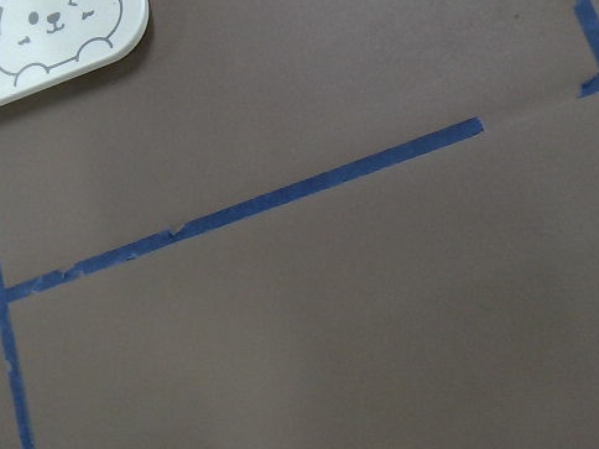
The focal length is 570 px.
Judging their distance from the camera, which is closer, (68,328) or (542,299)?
(542,299)

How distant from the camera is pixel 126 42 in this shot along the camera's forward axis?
14.44 inches

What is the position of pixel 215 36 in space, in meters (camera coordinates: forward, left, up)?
(0.363, 0.053, 0.120)

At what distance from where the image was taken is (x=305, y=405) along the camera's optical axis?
32.6 cm

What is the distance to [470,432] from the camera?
302 mm

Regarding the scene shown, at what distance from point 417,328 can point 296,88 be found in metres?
0.158

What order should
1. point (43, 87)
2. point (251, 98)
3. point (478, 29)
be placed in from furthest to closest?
point (43, 87) → point (251, 98) → point (478, 29)

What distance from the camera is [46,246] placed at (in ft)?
1.241

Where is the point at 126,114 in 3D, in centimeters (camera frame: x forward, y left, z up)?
(37.3, 11.3, 7.2)

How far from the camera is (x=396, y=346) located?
1.038ft

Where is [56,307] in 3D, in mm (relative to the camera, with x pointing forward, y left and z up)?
(372, 156, -53)

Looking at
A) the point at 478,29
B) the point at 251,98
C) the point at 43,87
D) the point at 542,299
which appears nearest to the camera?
the point at 542,299

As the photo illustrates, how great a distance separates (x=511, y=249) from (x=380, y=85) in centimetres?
11.9

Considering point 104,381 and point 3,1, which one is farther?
point 3,1

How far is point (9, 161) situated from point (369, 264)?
0.839 feet

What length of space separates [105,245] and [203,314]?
3.16 inches

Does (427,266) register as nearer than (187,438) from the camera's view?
Yes

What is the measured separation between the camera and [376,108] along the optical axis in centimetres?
33.2

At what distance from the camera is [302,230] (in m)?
0.336

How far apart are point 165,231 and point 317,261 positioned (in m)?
0.099

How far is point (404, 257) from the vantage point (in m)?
0.320

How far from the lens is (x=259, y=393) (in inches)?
13.11

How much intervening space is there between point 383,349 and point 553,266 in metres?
0.101
